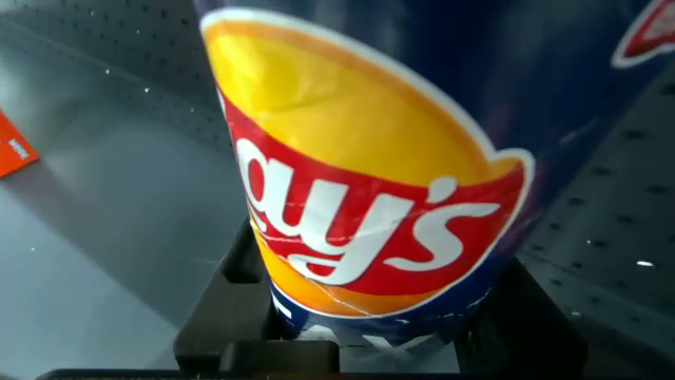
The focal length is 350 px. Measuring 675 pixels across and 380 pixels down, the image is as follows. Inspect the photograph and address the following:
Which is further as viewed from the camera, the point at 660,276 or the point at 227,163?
the point at 227,163

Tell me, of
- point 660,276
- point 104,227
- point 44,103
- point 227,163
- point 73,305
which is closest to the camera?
point 660,276

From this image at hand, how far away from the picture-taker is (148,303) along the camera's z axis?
0.278 metres

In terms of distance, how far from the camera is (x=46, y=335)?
0.859 feet

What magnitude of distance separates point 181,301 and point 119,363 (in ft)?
0.185

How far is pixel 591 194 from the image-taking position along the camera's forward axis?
192mm

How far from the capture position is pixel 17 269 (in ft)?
0.994

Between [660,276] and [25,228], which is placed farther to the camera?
[25,228]

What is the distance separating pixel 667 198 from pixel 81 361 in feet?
1.243

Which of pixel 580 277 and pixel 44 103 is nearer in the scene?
pixel 580 277

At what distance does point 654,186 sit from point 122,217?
41.2cm

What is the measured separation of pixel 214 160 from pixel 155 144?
0.285 feet

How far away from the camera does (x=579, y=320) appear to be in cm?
25.6

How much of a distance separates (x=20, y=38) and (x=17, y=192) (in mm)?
333

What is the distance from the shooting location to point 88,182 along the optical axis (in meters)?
0.380

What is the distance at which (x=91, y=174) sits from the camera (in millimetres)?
390

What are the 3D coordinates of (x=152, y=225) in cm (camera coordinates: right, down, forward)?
(-17.9, 3.6, 33.5)

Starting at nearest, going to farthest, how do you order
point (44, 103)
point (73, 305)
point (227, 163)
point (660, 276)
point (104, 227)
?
1. point (660, 276)
2. point (73, 305)
3. point (104, 227)
4. point (227, 163)
5. point (44, 103)

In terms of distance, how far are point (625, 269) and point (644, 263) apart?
1.1 centimetres

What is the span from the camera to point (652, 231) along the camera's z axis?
18.7cm

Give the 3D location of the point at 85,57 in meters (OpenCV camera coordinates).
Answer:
(-0.335, -0.175, 0.459)

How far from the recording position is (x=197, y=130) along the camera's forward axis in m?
0.402

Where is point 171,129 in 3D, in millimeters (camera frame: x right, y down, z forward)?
(-208, -74, 434)
